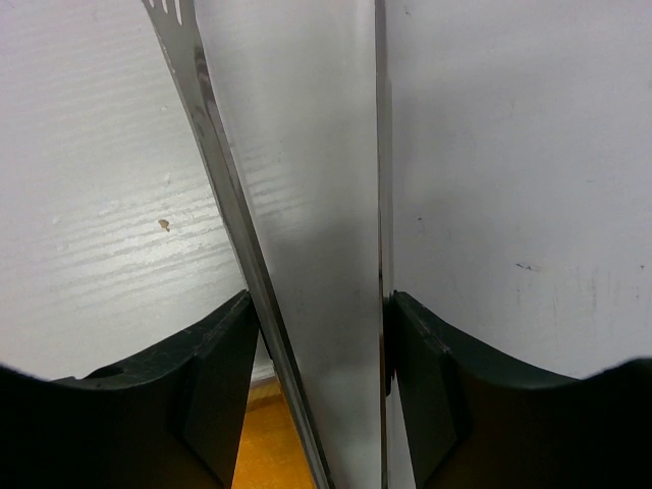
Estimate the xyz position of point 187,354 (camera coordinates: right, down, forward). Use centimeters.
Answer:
(-2.9, 2.4, 8.8)

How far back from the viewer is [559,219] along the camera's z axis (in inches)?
5.92

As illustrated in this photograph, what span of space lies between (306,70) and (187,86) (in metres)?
0.042

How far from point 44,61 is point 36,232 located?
0.061 meters

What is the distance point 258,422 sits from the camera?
6.09 inches

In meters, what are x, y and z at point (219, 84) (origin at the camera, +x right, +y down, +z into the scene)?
(-0.036, -0.056, 0.142)

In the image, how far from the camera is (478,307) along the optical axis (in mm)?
154

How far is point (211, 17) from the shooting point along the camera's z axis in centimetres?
13.9

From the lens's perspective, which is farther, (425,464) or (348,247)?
(348,247)

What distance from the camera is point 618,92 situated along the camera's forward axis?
0.145 m

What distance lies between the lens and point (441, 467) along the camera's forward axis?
8.1 cm

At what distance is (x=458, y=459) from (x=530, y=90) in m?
0.130

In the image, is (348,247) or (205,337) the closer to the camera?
(205,337)

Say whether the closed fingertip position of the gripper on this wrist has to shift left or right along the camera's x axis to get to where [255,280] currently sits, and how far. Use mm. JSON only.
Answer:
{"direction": "left", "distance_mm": 25}

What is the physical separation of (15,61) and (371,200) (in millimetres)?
135

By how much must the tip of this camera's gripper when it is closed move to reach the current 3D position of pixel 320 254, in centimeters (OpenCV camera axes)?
(-0.1, -1.7, 0.1)

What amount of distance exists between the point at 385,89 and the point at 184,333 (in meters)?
0.105

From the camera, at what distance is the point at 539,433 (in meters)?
0.048

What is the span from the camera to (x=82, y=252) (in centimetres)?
14.8

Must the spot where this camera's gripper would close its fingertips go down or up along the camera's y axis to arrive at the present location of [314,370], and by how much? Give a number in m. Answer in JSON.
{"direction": "down", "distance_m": 0.028}

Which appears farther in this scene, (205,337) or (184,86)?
(184,86)

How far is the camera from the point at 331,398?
157 millimetres

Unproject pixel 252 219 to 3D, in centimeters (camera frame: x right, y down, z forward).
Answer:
(-2.6, -0.9, 14.8)

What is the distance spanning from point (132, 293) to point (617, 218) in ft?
0.609

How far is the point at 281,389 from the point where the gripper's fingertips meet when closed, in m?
0.039
